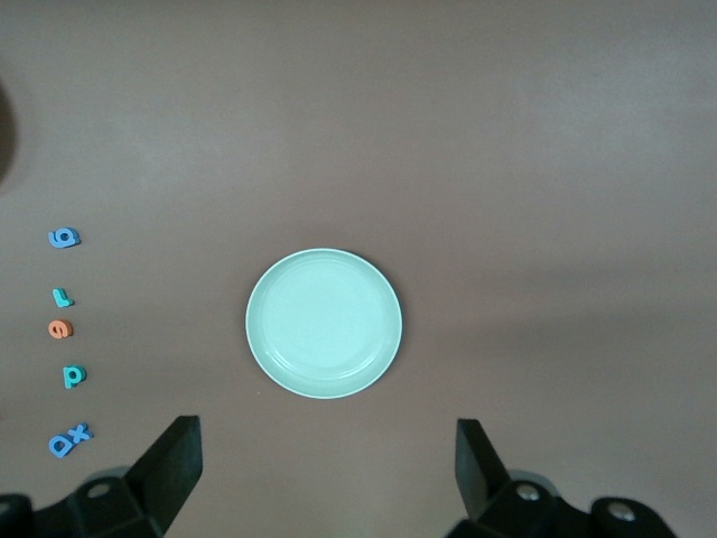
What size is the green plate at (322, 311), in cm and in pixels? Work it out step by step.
Physical span ≈ 19.9 cm
Edge pixels: (245, 323), (401, 323)
Apparent span = 401 - 245 = 156 px
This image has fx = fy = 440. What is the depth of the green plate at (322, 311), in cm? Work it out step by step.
Depth = focal length · physical span / apparent span = 440 · 19.9 / 156 = 56.1 cm
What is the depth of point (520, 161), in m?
0.532
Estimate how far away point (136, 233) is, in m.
0.561
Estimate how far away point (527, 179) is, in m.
0.535
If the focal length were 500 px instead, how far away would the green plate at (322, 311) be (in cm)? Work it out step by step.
Depth = focal length · physical span / apparent span = 500 · 19.9 / 156 = 63.8 cm
